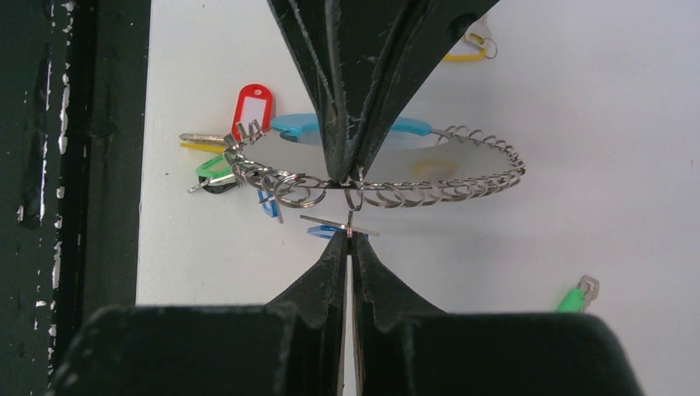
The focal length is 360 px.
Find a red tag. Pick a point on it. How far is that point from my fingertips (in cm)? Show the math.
Where the fingertips would meet: at (348, 239), depth ≈ 14.9 cm
Red tag: at (253, 106), depth ≈ 24.3 cm
Ahead = object depth - fingertip depth = 24.3 - 14.9 = 9.4 cm
Right of the fingertips ≈ -6.6 cm
Down from the fingertips ≈ -8.0 cm
Straight-line distance = √(ahead² + right² + down²) = √(9.4² + (-6.6)² + (-8.0)²) = 14.0 cm
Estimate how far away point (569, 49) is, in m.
0.330
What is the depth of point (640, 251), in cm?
35.2
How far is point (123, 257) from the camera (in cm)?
23.1
